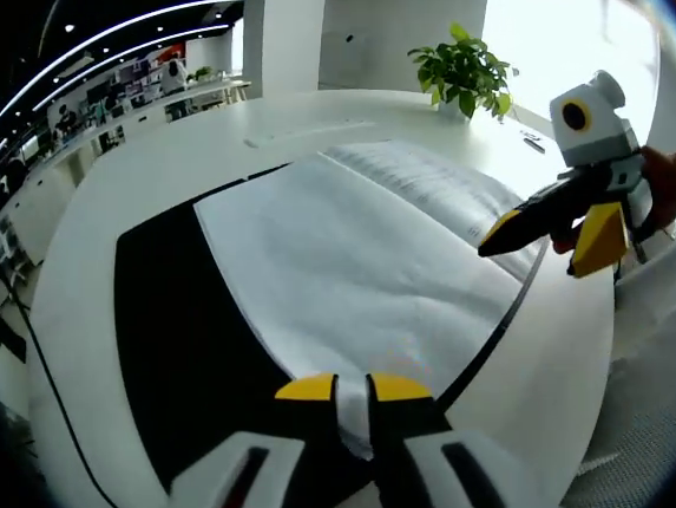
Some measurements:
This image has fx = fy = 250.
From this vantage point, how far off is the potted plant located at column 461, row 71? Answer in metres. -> About 0.571 m.
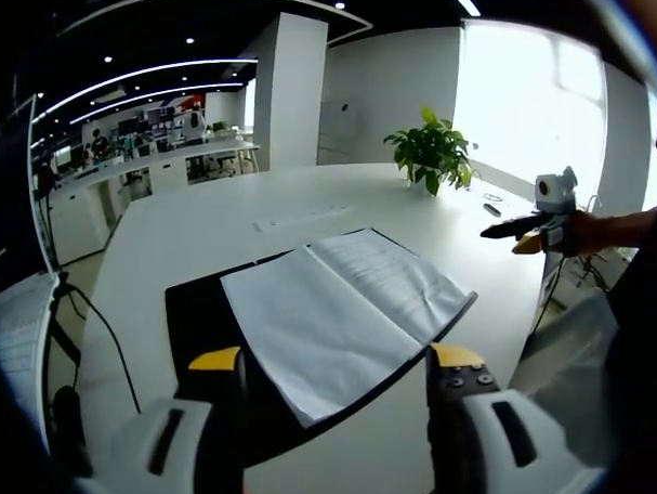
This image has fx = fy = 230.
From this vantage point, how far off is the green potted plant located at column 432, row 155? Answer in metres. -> About 0.783 m.
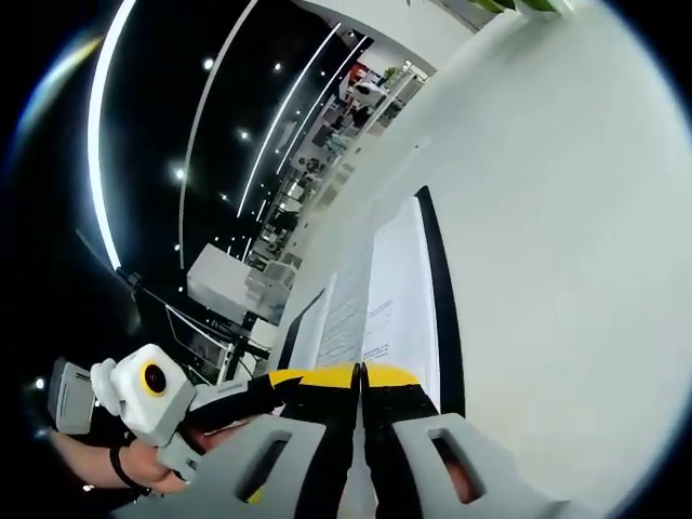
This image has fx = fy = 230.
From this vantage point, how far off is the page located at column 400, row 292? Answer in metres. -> About 0.195 m.
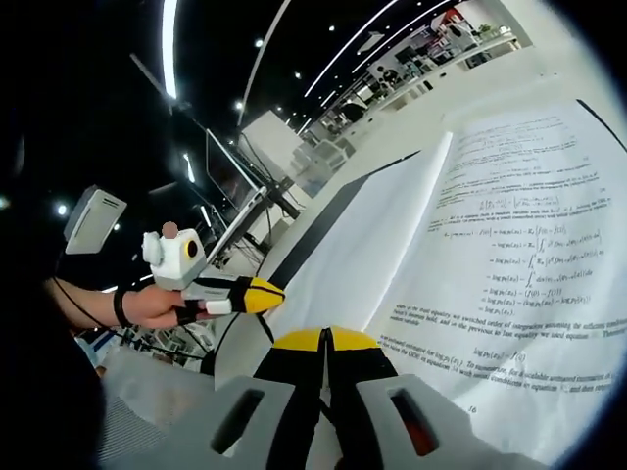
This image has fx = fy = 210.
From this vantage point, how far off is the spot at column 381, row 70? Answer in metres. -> About 3.537 m.
